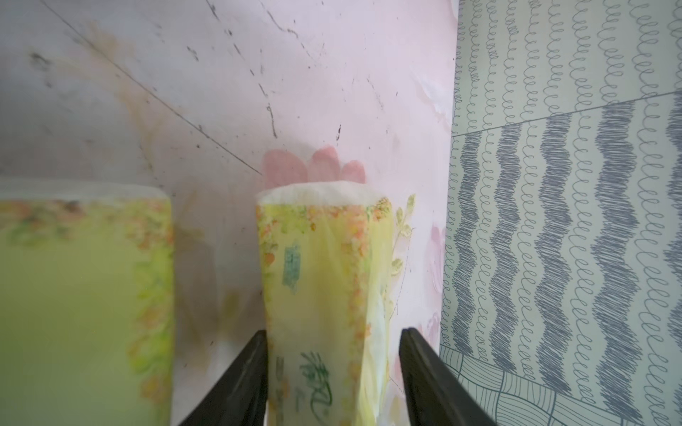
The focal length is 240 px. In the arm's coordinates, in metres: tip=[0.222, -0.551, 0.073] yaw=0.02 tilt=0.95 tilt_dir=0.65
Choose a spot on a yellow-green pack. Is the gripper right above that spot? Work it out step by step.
Yellow-green pack: at (321, 258)
Going straight down, the gripper lands at: (255, 304)
Error right in the image ≈ -0.014 m (measured parallel to the ground, though from here the point appears right of the landing spot)
Error up in the image ≈ 0.033 m
Image right, in the arm's axes = (cos(yaw), sin(yaw)) = (cos(0.02), sin(0.02)) = (1.000, 0.020)
Image up, in the arm's axes = (-sin(yaw), cos(yaw)) = (-0.020, 1.000)
Move = error right × image right + error up × image up = -0.014 × (1.000, 0.020) + 0.033 × (-0.020, 1.000) = (-0.015, 0.033) m
Goal = tip + move = (0.222, -0.551) + (-0.015, 0.033) = (0.207, -0.518) m
Length of the move = √((-0.015)² + 0.033²) = 0.036 m
Lined up (within 0.02 m)? 0.036 ≥ 0.02, so no
